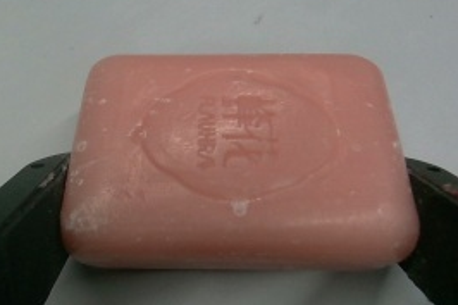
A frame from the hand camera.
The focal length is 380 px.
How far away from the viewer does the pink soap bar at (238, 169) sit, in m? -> Close to 0.074 metres.
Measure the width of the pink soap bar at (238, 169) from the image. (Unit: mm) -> 48 millimetres or so.
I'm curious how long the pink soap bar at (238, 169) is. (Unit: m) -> My estimate is 0.069 metres.
